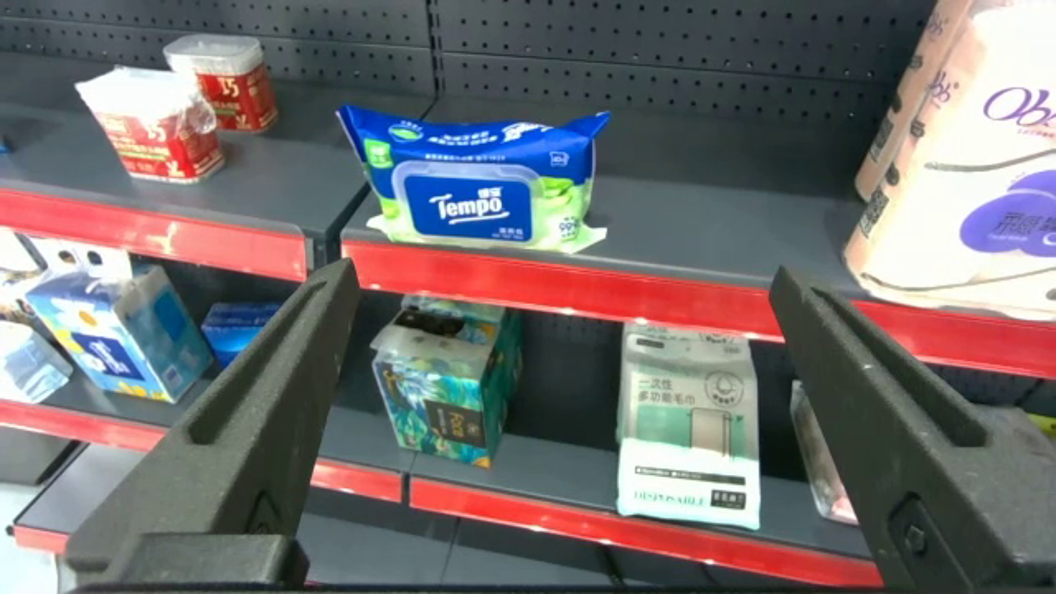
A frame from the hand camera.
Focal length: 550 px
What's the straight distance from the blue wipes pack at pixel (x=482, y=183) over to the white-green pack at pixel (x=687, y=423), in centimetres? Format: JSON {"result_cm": 45.4}
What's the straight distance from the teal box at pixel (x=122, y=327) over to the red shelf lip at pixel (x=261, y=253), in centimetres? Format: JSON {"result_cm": 37.3}
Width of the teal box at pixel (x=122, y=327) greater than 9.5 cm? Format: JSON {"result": true}
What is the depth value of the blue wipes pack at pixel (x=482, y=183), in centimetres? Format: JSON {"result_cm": 38.6}
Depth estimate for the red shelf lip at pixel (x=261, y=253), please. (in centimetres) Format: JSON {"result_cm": 45.5}
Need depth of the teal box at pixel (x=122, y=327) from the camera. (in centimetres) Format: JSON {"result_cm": 68.3}
